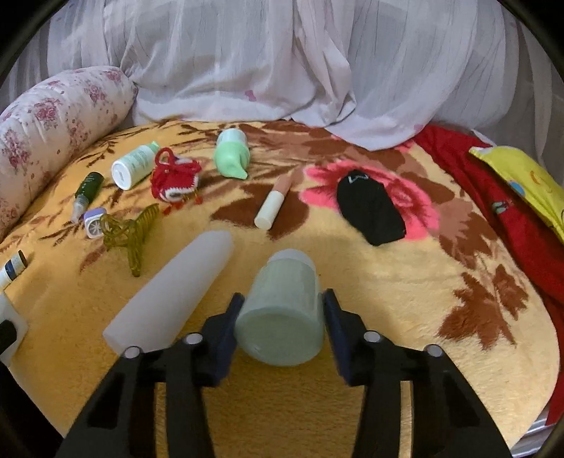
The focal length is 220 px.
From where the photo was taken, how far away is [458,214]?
0.868 feet

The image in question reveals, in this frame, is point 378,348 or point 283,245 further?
point 283,245

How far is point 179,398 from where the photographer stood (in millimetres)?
46

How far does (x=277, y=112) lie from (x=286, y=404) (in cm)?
53.1

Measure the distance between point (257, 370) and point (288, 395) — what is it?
21mm

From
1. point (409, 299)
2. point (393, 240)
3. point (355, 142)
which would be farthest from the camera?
point (355, 142)

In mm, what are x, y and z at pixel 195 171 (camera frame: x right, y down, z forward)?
(-100, -84, 221)

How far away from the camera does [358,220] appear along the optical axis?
0.209m

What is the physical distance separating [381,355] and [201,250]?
12.2 centimetres

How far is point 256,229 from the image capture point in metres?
0.212

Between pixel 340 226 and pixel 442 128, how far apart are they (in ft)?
1.554

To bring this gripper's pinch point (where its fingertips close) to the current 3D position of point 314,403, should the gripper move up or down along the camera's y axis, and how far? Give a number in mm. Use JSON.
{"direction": "down", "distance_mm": 41}

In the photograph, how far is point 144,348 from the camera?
7.6cm

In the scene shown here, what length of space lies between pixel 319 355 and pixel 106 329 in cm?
11.2

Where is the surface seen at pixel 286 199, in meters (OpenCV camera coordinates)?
(0.003, -0.052, 0.246)

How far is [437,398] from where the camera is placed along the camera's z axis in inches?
1.61

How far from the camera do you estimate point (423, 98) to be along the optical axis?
11.98 inches

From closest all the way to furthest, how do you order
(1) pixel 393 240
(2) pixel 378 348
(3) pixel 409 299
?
(2) pixel 378 348 < (3) pixel 409 299 < (1) pixel 393 240

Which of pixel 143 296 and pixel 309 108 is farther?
pixel 309 108

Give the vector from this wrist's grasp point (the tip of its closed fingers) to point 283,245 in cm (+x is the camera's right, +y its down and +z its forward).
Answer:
(-0.1, -3.6, 6.9)

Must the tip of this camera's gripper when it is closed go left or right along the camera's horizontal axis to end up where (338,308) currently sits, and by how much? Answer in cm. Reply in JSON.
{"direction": "right", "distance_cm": 2.5}

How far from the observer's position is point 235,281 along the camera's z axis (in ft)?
0.518

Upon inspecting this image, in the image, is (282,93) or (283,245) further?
(282,93)

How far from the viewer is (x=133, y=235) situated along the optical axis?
0.512 feet

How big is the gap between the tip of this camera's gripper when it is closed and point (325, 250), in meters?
0.081

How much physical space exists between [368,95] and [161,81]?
552 mm

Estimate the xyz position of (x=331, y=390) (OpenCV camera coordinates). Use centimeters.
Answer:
(2.4, 7.4, 9.0)
